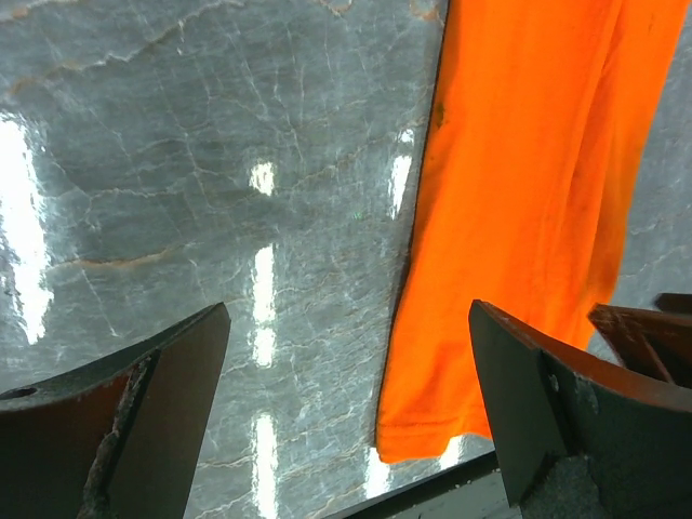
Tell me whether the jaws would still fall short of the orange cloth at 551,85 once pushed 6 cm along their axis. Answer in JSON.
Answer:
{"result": true}
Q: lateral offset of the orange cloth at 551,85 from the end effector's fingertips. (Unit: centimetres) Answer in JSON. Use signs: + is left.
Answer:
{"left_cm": -11.6}
